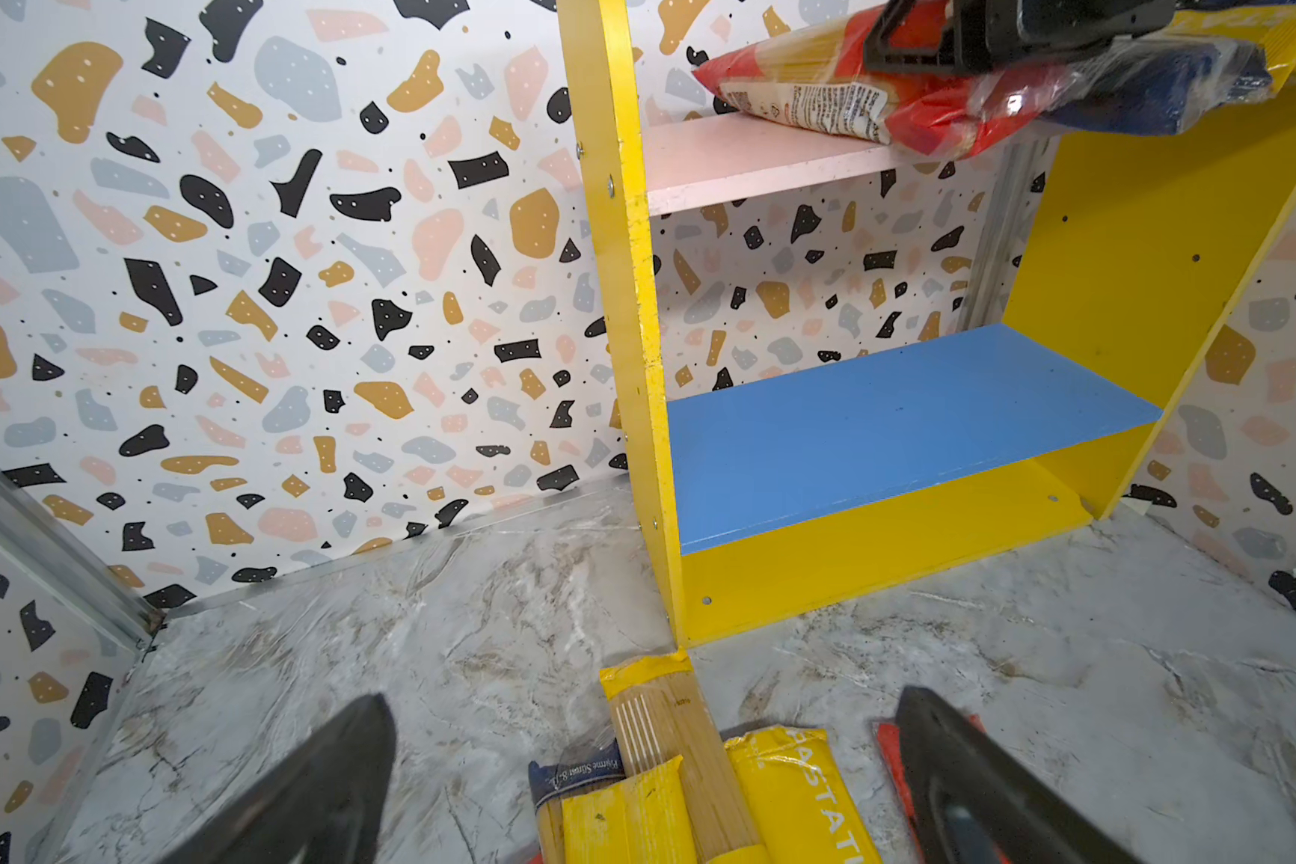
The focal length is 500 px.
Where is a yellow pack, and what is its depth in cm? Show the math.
Position in the image: (805, 812)
Endpoints: (757, 822), (844, 784)
Apparent size = sqrt((844 - 757)^2 + (822 - 784)^2) = 95 px
Physical size: about 7.3 cm
Distance from the camera = focal length * physical size / apparent size = 500 * 7.3 / 95 = 38.4 cm
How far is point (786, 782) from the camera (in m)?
0.392
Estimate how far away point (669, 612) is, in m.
0.510
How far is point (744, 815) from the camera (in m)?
0.366
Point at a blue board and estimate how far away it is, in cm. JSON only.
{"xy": [795, 447], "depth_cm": 49.6}
